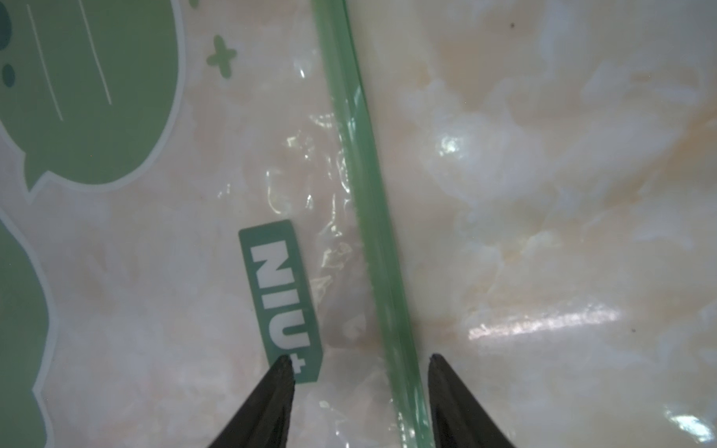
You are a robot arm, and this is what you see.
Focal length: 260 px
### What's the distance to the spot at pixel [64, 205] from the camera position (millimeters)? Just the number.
120

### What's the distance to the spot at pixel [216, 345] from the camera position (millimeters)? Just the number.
118

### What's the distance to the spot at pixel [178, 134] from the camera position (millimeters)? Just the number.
107

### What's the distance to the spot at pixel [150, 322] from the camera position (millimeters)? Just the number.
122

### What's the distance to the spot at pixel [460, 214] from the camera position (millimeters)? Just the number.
93

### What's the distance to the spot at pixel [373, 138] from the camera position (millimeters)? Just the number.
94

